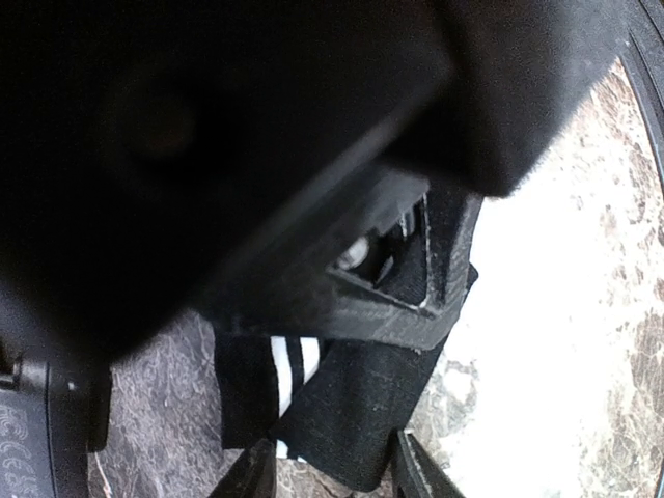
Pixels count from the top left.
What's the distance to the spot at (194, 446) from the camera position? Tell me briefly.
The spot at (194, 446) lies at roughly 0.114 m from the camera.
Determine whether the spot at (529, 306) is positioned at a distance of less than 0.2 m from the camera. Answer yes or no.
yes
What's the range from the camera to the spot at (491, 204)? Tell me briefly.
Along the camera's viewing axis, the spot at (491, 204) is 0.113 m out.
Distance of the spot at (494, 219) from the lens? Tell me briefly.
The spot at (494, 219) lies at roughly 0.113 m from the camera.
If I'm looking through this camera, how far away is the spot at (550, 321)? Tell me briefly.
In camera coordinates, the spot at (550, 321) has a depth of 0.103 m.
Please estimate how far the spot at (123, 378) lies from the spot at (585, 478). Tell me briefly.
From the spot at (123, 378) to the spot at (585, 478) it is 0.185 m.
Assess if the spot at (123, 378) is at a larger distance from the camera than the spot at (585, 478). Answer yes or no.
yes
